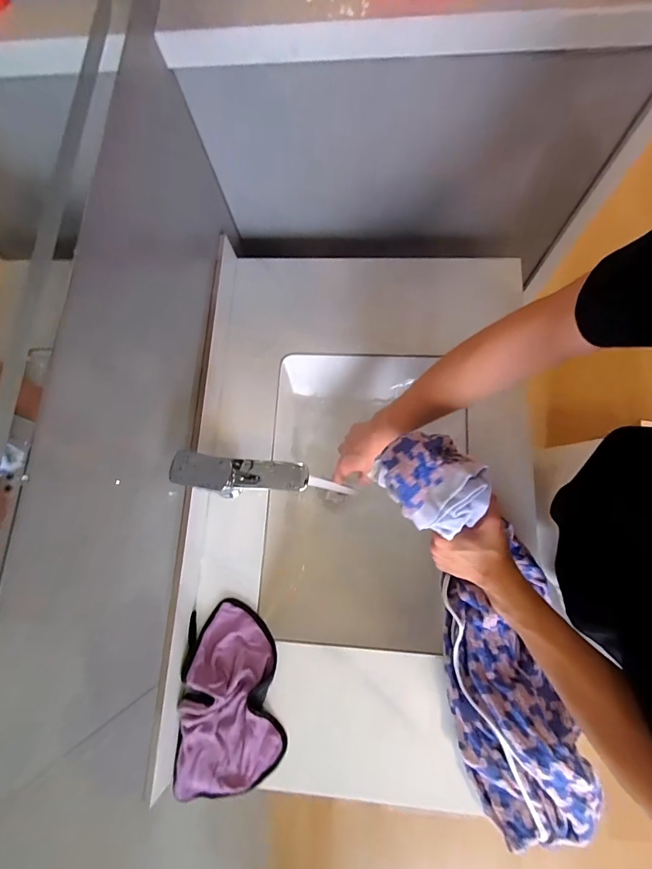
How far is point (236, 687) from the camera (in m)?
0.538
